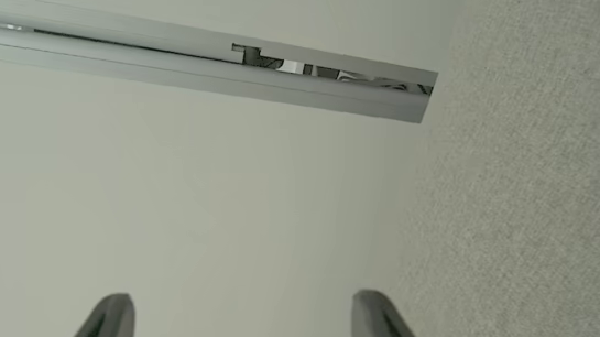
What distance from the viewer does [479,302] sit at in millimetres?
268

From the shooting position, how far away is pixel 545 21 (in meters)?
0.271

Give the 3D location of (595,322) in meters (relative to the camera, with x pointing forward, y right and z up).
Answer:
(0.196, 0.101, -0.053)

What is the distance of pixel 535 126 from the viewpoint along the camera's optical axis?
0.849 ft

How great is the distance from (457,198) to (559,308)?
111 millimetres

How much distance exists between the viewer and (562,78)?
248mm

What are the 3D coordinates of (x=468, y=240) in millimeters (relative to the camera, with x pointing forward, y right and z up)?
(294, 86, -38)

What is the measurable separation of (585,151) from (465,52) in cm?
15.0

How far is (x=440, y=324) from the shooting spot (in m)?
0.301

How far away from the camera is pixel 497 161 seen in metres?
0.285

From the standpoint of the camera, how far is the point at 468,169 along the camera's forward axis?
1.028ft

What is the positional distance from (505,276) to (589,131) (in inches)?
2.83

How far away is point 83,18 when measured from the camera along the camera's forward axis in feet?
1.806

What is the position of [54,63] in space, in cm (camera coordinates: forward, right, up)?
(55.3, -25.7, 11.0)

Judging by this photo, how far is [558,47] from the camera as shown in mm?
255
